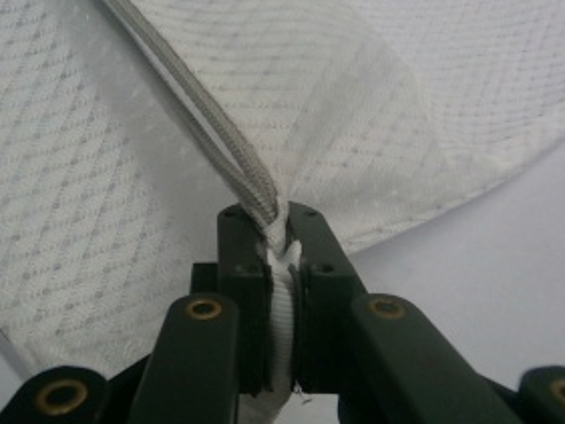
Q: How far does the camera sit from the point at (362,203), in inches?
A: 6.1 inches.
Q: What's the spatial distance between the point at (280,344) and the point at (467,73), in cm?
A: 16.8 centimetres.
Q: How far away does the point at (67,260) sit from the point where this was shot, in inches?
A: 4.6 inches.
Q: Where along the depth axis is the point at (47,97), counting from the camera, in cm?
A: 15.2 centimetres.
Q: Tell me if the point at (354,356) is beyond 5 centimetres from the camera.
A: Yes.
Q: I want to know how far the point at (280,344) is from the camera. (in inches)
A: 3.1 inches.
